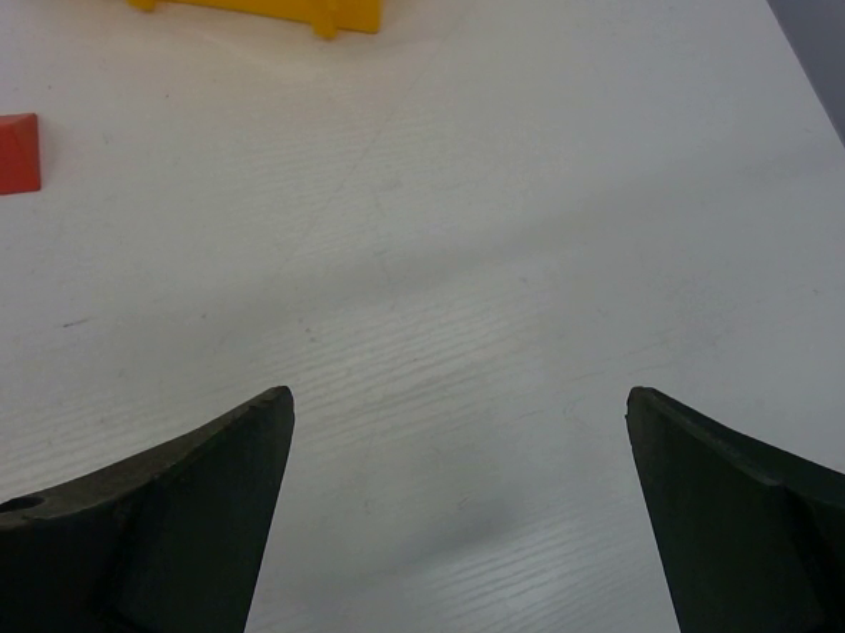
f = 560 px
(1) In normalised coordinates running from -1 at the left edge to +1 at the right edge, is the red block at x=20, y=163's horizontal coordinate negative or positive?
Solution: Negative
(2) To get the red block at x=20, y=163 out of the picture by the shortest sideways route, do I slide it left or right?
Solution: Left
